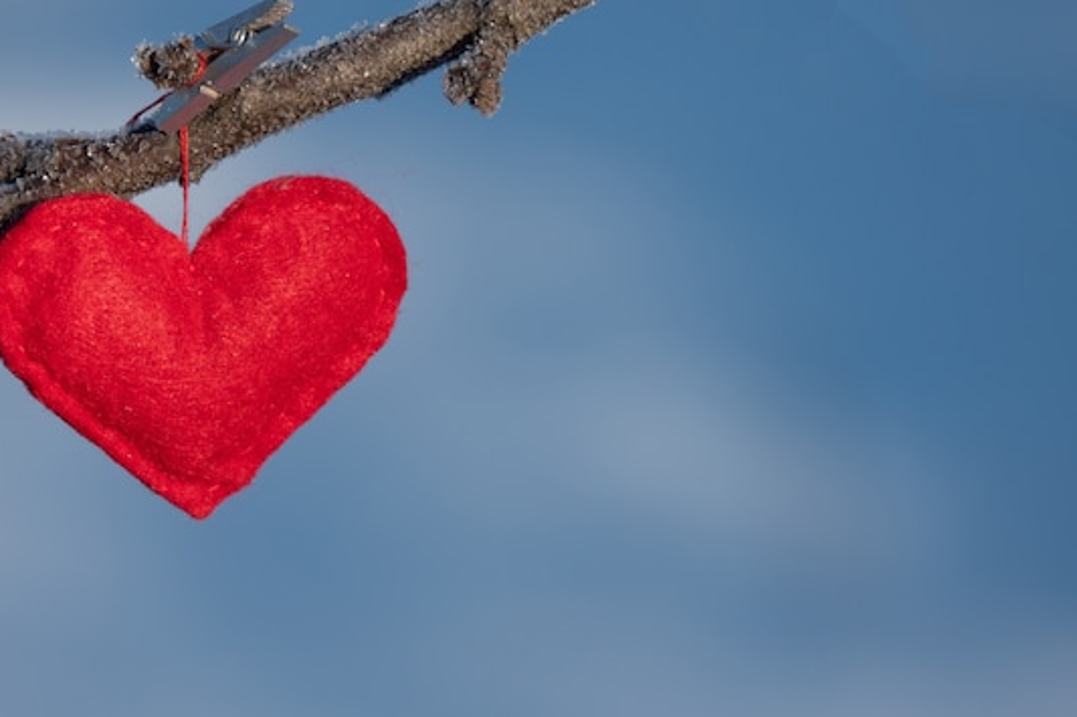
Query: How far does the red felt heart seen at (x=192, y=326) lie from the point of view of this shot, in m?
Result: It's 0.417 metres away.
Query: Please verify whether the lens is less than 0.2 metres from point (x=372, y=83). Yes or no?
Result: No.
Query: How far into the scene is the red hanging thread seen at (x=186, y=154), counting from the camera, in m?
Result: Roughly 0.402 metres from the viewpoint.
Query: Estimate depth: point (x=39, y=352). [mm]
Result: 407 millimetres.
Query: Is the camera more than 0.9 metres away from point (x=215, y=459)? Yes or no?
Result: No.
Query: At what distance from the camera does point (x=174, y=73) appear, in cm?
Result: 39.2 centimetres.
